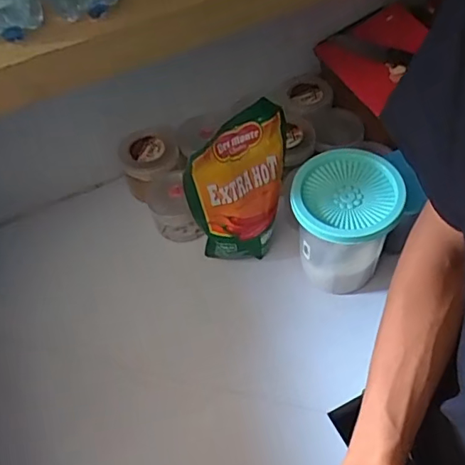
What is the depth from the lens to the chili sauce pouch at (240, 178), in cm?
64.6
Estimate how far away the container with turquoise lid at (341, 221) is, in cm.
67.1
